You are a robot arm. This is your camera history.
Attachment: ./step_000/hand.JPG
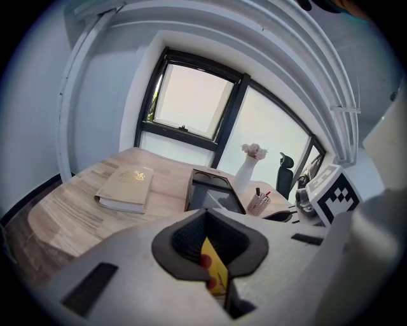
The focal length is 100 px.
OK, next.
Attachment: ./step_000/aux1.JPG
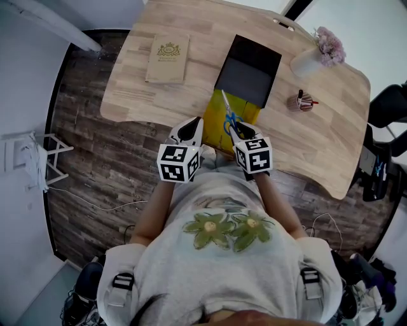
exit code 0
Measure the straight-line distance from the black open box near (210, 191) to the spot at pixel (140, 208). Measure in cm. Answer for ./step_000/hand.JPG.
25.8 cm
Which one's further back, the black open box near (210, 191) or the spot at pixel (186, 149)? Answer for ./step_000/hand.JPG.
The spot at pixel (186, 149)
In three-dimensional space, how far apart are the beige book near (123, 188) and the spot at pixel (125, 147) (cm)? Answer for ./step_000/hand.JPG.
73.5 cm
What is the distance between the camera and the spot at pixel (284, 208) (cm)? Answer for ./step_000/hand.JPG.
54.3 cm
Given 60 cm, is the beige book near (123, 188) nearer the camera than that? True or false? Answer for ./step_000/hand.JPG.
True
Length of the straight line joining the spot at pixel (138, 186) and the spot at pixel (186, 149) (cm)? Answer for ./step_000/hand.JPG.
81.4 cm
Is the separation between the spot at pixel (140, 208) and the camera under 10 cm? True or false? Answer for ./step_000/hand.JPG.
False
